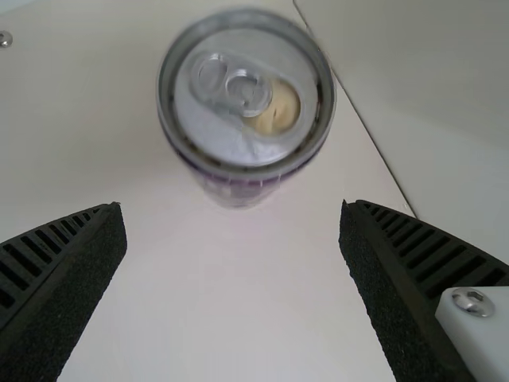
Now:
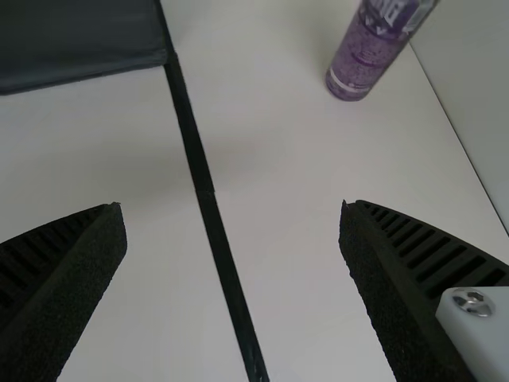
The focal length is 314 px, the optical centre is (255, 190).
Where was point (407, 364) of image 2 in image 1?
on the gripper
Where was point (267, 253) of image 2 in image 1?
out of view
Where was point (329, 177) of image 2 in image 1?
[232, 347]
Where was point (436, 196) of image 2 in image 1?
hidden
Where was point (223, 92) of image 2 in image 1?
hidden
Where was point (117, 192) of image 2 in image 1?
out of view
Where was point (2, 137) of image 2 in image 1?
out of view
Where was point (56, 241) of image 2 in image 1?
on the gripper
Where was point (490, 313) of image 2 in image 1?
on the gripper
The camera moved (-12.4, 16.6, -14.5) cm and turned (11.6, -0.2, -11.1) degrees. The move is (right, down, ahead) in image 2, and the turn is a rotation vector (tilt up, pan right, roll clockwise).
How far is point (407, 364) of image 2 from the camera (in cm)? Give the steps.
In image 1: it moves with the camera, so can't triangulate
Depth by eye: about 6.7 cm
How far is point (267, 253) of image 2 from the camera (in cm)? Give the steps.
In image 1: out of view, so can't triangulate
Depth by eye: about 31.4 cm
